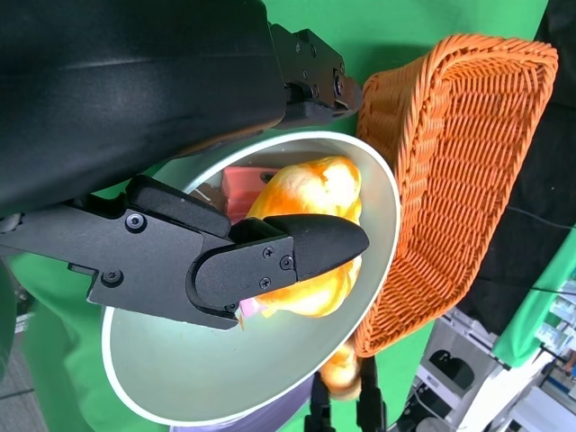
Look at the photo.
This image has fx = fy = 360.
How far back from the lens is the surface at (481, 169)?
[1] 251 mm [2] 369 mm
2
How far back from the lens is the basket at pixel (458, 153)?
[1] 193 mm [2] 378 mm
2
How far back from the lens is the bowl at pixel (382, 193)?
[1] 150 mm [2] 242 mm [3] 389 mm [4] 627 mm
2
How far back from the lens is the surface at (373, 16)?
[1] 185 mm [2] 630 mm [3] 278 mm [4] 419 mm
3
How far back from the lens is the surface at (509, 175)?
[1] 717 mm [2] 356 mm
2
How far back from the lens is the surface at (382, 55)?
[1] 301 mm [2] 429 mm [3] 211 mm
1
